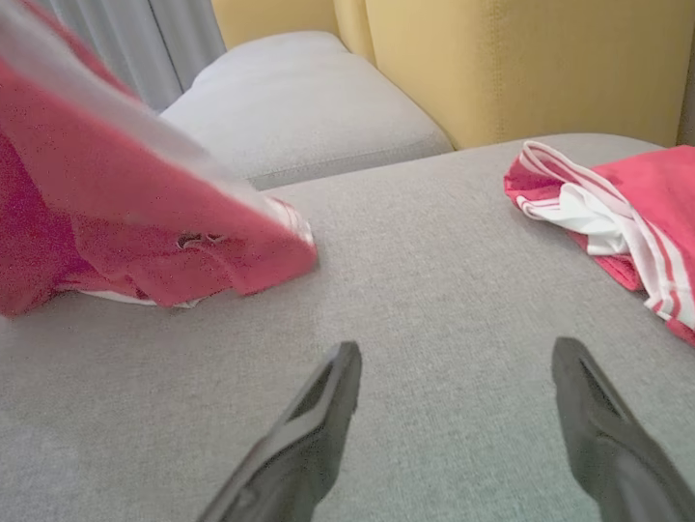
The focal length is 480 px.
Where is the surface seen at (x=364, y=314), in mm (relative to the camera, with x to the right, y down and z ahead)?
(9, 30, 264)

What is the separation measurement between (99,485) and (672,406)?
24.4 centimetres

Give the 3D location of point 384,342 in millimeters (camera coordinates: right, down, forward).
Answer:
(19, 42, 242)

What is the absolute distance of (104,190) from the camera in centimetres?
26.3

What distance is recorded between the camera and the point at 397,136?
729 mm

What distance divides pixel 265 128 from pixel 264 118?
0.062m

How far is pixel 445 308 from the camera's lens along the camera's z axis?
0.834 feet

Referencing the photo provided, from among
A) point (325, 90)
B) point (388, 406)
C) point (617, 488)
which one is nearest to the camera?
point (617, 488)

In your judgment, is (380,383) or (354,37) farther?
(354,37)

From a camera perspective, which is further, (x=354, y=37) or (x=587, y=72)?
(x=354, y=37)

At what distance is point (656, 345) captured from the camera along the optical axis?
201 mm

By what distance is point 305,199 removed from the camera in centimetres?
43.6

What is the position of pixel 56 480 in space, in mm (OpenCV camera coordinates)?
(-123, 94, 219)

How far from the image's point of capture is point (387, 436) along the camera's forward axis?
19.7 cm

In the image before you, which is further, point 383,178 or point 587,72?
point 587,72

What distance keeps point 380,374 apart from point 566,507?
101 mm

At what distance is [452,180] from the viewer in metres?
0.412

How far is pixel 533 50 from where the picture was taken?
0.589 metres

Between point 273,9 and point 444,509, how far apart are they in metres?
3.037

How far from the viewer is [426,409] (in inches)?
7.98

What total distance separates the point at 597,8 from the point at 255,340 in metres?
0.584

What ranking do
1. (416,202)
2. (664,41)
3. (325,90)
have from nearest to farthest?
(416,202) < (664,41) < (325,90)

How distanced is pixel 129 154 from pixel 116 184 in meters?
0.019
